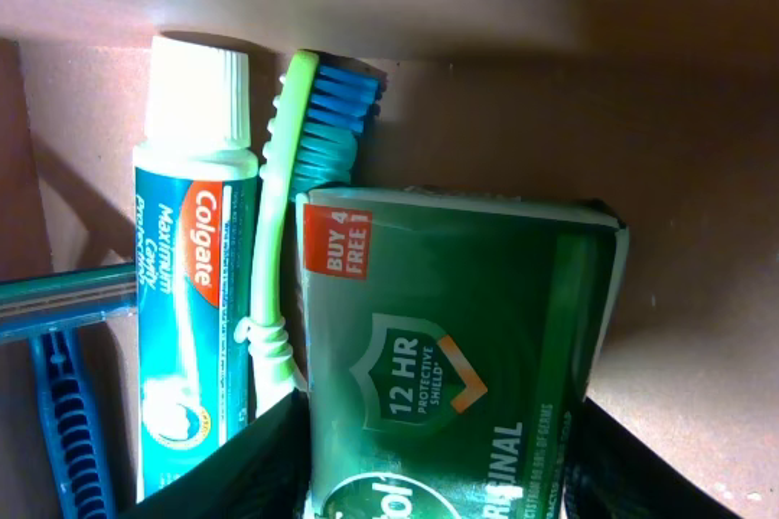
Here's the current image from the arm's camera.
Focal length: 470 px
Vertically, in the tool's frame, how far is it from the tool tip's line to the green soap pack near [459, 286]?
Up by 37 mm.

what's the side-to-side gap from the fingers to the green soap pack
Right by 4 mm.

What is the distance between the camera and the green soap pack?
Around 73 mm.

